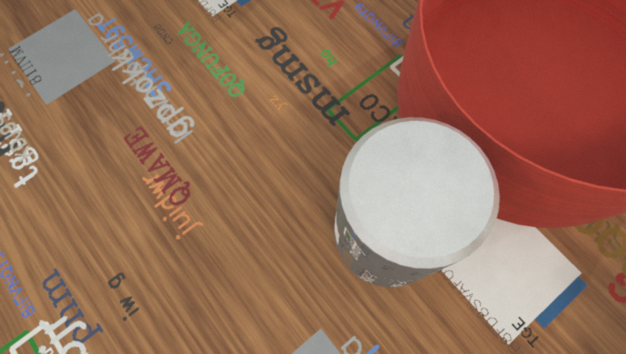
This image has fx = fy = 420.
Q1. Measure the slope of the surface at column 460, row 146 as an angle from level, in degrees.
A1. 0

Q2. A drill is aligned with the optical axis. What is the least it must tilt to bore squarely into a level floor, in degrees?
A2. 19

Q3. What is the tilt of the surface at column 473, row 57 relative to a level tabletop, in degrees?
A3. 0

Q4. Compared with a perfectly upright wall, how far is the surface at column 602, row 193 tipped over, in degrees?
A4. 0

